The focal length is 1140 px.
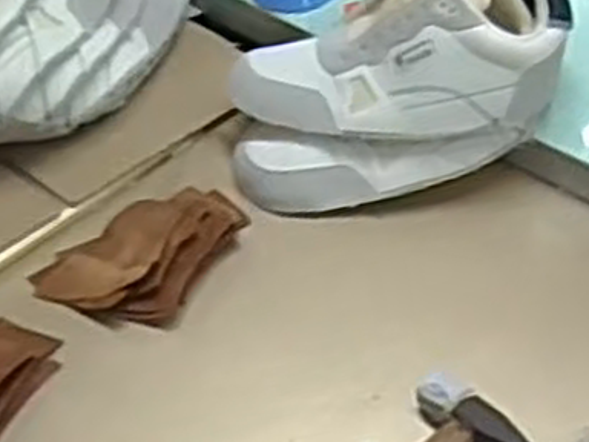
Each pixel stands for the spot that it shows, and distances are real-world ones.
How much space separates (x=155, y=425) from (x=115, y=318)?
8.7 centimetres

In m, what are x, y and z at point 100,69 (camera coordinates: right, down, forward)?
(-0.140, -0.110, 0.853)

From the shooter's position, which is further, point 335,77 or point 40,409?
point 335,77

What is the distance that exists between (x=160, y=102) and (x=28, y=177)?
0.12 m

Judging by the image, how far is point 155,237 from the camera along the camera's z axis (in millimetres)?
775

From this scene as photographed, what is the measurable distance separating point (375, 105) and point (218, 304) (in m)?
0.17

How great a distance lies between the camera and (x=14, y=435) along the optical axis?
684mm

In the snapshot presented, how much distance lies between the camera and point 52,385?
708mm

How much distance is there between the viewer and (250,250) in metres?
0.77

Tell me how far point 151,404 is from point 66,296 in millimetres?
107

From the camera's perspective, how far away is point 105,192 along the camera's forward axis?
2.732ft

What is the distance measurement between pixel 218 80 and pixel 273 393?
0.998 ft

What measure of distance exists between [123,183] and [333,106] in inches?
6.55

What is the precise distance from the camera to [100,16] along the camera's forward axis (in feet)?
2.86

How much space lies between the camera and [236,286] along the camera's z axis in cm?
74.6

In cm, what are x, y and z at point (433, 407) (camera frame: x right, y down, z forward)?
(7.9, 10.6, 64.4)

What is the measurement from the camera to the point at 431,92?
2.485 ft

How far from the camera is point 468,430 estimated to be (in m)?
0.63

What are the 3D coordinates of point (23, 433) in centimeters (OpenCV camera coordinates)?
(-15.6, 12.4, 68.5)
